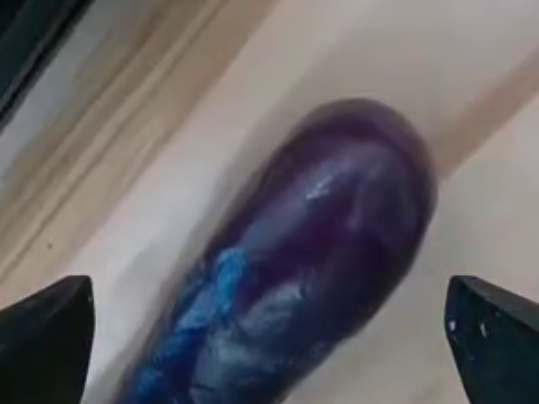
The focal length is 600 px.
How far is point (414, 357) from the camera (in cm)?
16.8
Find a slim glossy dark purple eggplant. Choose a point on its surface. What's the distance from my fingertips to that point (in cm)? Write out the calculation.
Where the fingertips would meet: pixel (278, 307), depth ~ 11.0 cm
Slim glossy dark purple eggplant: pixel (263, 318), depth ~ 12.9 cm
Ahead = object depth - fingertip depth = 12.9 - 11.0 = 1.9 cm
Right of the fingertips ~ -0.1 cm
Down from the fingertips ~ 0.6 cm
Straight-line distance = sqrt(ahead**2 + right**2 + down**2) = sqrt(1.9**2 + (-0.1)**2 + 0.6**2) = 2.0 cm
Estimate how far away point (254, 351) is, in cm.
13.3
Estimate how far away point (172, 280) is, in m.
0.171
